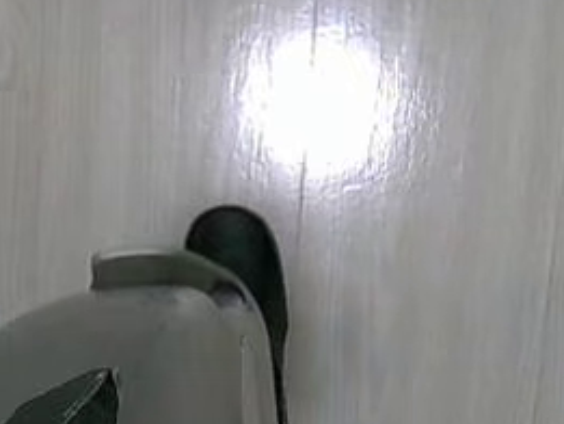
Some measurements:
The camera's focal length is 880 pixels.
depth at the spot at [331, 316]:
63 cm.
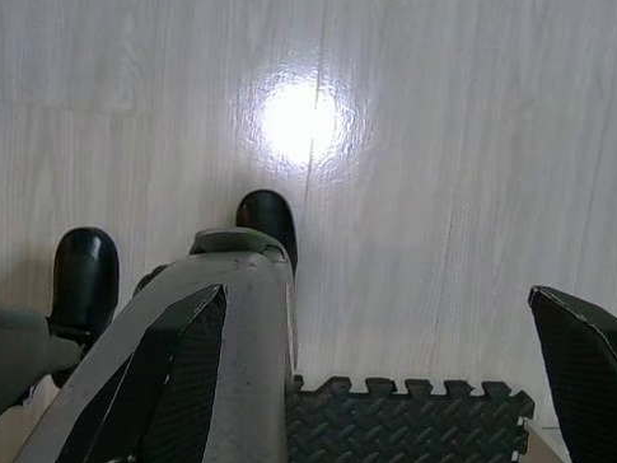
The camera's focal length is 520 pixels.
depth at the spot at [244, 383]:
16 cm.
